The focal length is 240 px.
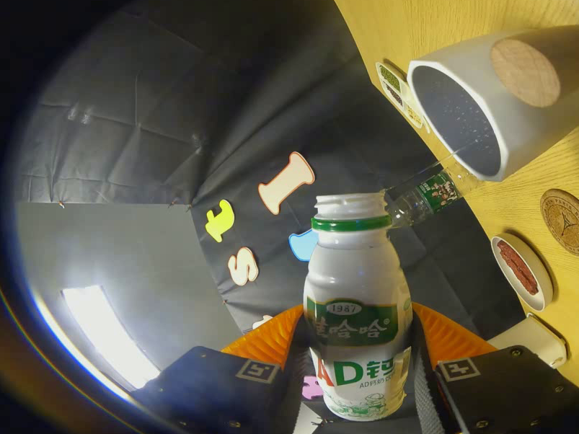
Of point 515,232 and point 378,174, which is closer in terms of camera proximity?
point 515,232

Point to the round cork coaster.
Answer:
(569, 222)

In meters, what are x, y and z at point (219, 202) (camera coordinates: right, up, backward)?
(-0.395, 0.084, -1.280)

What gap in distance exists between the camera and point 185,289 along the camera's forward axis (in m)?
1.352

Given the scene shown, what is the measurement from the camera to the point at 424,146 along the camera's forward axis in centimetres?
68.5

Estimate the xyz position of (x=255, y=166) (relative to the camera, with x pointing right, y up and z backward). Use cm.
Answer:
(-17.0, 26.8, -109.4)

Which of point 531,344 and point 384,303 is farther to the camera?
point 531,344

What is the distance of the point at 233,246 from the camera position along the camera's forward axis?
4.007ft

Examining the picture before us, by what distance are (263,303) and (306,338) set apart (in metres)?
1.095

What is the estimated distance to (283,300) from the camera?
1.039 m

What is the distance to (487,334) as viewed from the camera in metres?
0.510

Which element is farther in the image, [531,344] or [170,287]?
[170,287]

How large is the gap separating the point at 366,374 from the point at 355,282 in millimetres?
61

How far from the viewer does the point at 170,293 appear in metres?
1.298

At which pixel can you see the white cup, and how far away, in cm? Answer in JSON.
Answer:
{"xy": [507, 105], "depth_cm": 5.5}

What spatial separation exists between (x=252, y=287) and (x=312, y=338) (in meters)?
1.119

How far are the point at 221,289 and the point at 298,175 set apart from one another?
88.8 cm

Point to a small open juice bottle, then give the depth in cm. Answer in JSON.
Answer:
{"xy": [357, 303], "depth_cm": 9.1}

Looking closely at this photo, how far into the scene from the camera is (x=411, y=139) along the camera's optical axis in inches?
27.94

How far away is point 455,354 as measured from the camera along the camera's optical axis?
62 millimetres
